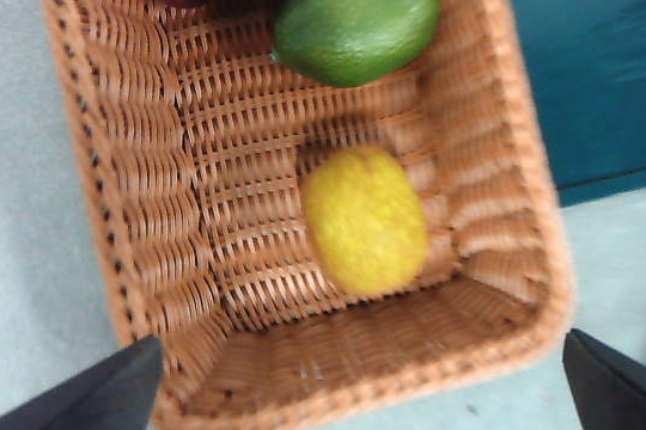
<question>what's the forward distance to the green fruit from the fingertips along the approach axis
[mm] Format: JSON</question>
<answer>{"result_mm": 152}</answer>
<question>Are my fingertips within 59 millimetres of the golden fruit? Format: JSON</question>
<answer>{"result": false}</answer>
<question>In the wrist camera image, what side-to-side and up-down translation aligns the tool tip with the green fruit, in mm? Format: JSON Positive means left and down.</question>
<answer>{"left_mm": 5, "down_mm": -70}</answer>
